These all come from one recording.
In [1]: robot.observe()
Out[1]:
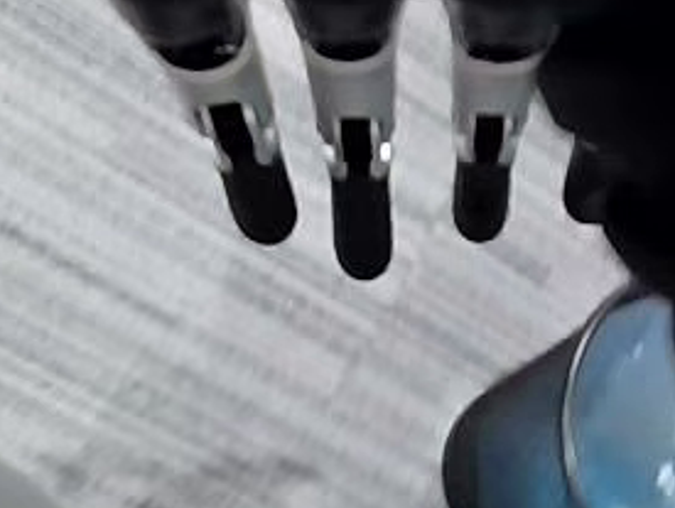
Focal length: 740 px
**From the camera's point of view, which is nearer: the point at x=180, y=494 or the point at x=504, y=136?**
Looks like the point at x=504, y=136.

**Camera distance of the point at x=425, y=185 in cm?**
Around 71.8cm.

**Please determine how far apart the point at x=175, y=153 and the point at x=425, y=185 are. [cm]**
Roughly 22.2cm.

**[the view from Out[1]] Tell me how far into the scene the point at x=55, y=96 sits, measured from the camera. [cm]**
Its depth is about 65.9cm.

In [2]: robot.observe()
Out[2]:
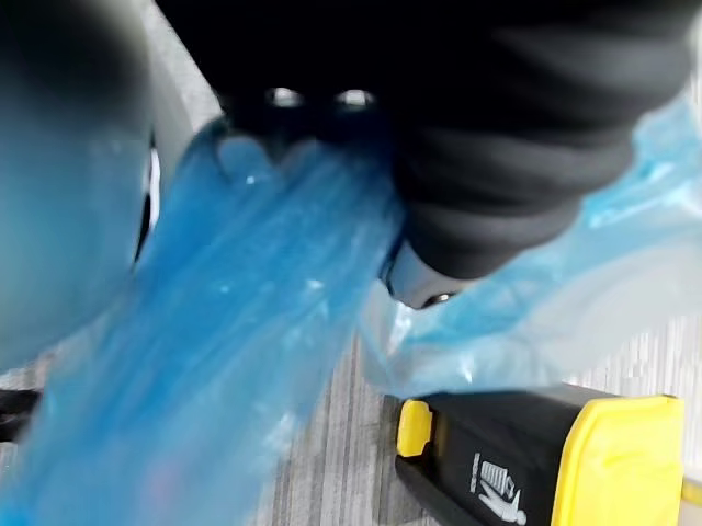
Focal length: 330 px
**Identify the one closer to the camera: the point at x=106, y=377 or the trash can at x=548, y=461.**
The point at x=106, y=377, by the look of it.

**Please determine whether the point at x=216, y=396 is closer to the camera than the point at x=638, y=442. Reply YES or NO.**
YES

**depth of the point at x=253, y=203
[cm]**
Looks like 8.4cm.

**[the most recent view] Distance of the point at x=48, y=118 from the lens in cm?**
It's 9.9cm away.

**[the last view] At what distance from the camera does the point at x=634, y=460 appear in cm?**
Around 44.3cm.

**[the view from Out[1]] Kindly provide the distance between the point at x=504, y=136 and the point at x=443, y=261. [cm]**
About 54.1cm.

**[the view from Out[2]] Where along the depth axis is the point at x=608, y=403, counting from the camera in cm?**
The point at x=608, y=403 sits about 45.2cm away.

